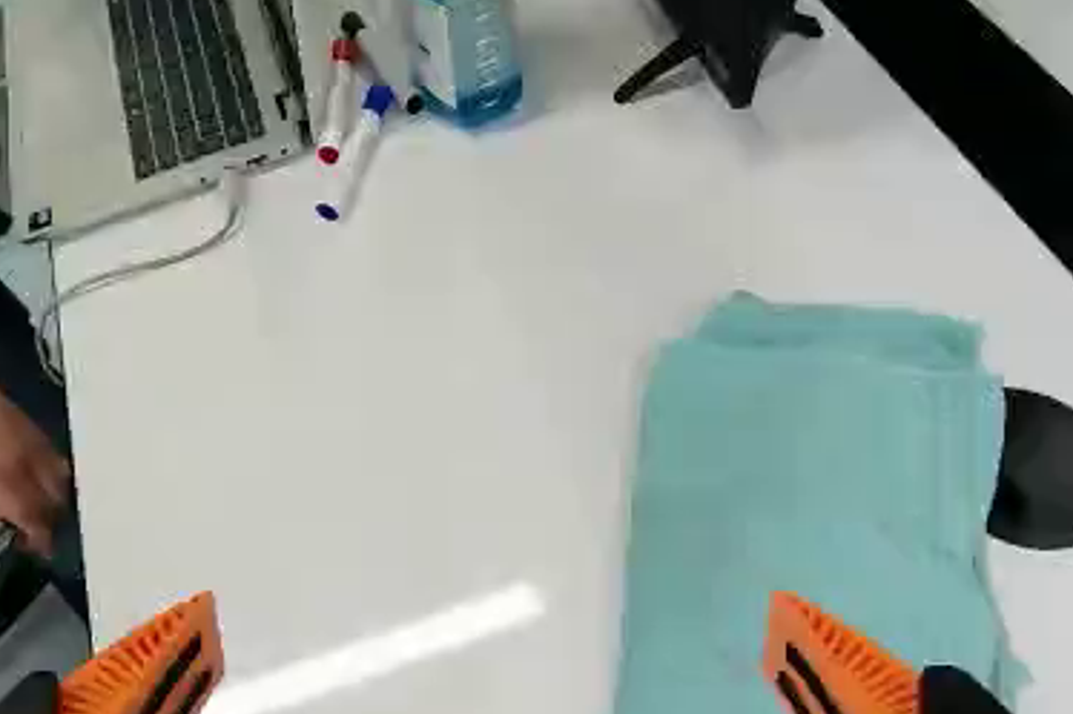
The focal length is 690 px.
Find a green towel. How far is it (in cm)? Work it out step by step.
Position in the image: (819, 443)
Opposite edges: (629, 537), (983, 566)
Apparent size = sqrt((983 - 629)**2 + (566 - 537)**2) = 355 px
Actual size ~ 16.3 cm
Depth = focal length * actual size / apparent size = 690 * 16.3 / 355 = 31.7 cm
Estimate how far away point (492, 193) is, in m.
0.467
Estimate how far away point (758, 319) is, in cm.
38.2
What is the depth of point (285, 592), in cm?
37.2
